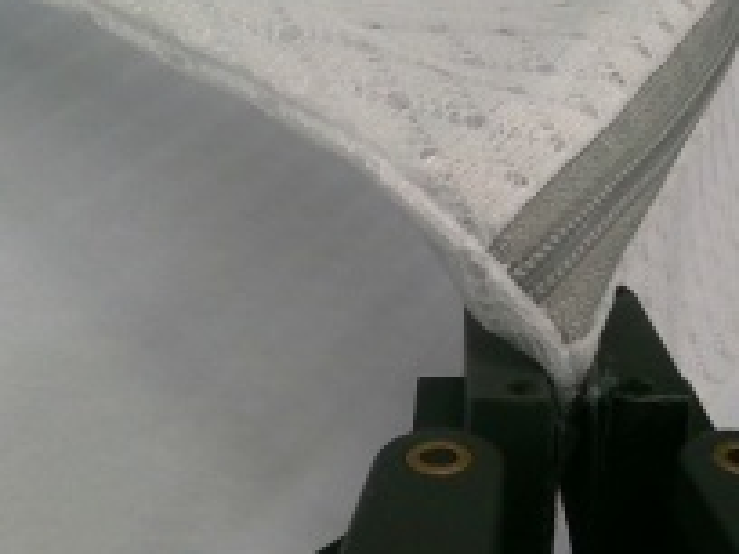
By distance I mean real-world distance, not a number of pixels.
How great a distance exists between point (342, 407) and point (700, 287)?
80 millimetres

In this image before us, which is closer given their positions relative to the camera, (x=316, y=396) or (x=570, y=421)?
(x=570, y=421)

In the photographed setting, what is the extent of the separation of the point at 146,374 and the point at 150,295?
13mm

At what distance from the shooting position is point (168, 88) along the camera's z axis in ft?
0.455

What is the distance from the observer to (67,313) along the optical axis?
122 millimetres

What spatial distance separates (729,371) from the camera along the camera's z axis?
15.4 cm

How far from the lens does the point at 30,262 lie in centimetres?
12.3

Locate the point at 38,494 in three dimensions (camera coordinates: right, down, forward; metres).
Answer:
(-0.045, 0.030, 0.112)

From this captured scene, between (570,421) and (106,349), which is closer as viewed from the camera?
(570,421)

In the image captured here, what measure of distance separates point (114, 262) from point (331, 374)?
0.123 feet

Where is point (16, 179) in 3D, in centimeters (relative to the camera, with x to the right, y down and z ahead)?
(-5.3, -1.4, 12.7)

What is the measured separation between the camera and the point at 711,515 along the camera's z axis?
6.1 cm

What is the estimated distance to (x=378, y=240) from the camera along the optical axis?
0.454 ft

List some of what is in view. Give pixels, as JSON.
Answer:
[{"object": "mesh bag", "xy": [295, 38]}, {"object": "grey zipper", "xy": [614, 200]}]

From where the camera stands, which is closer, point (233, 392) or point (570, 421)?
point (570, 421)

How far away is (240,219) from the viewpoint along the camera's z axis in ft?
0.441

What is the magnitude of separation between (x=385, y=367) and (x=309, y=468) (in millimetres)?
21

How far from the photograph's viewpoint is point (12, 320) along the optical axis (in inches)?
4.70
